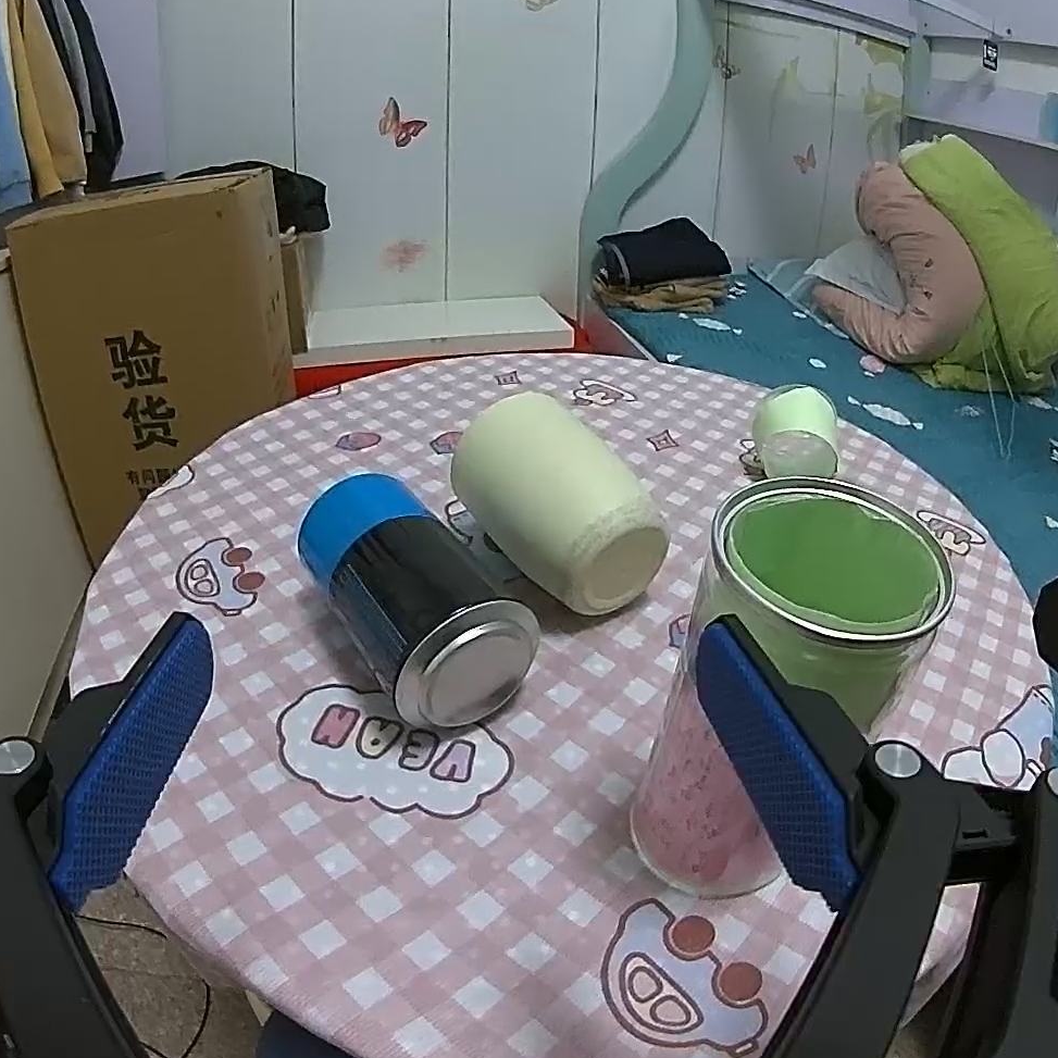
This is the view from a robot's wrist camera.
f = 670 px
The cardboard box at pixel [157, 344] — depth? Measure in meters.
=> Around 1.057 m.
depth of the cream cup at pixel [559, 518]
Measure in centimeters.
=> Estimated at 29.5 cm.
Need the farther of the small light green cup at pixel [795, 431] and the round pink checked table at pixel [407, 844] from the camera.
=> The small light green cup, it's more distant.
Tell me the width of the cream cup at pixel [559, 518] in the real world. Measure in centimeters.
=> It measures about 7.2 cm.
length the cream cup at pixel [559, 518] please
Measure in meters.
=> Somewhere around 0.123 m.
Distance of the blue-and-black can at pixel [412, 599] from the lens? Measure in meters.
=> Looks like 0.246 m.
